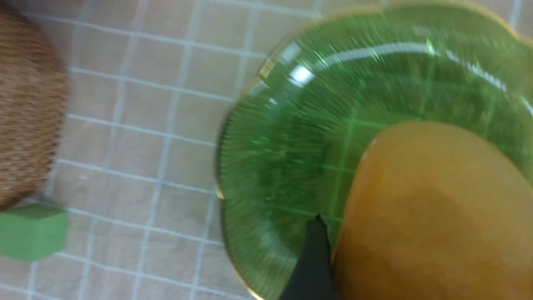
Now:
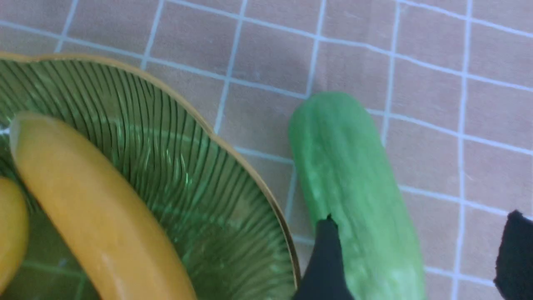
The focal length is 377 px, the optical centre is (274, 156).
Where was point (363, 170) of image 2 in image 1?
out of view
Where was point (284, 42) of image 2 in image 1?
out of view
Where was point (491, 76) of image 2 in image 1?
out of view
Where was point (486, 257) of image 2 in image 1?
out of view
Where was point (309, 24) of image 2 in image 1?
out of view
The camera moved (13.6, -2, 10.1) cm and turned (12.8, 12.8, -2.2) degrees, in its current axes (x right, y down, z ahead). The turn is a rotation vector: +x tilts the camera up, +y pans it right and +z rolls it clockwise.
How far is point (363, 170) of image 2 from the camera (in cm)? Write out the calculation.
In image 1: out of view, so can't triangulate
Depth by eye ≈ 17.3 cm
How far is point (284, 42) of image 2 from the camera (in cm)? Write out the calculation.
In image 1: out of view, so can't triangulate
Depth by eye ≈ 23.0 cm
